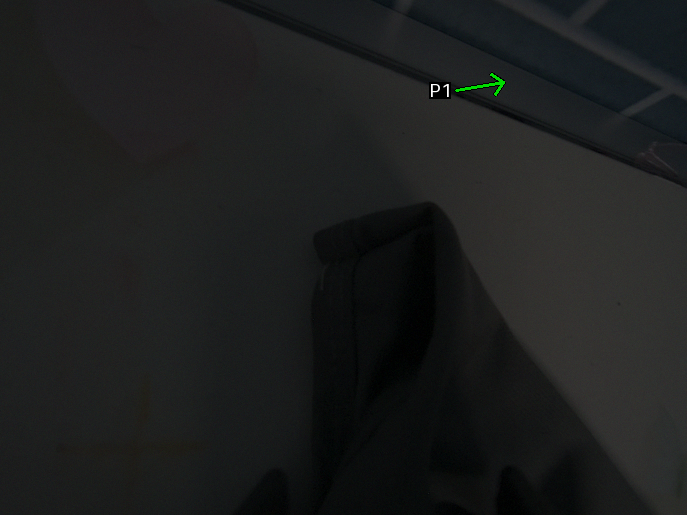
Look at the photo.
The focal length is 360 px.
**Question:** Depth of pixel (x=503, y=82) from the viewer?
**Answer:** Roughly 15.9 cm

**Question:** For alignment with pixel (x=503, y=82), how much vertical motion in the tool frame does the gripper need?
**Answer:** Up: 8.6 cm

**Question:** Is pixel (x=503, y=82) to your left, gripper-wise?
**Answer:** Nope

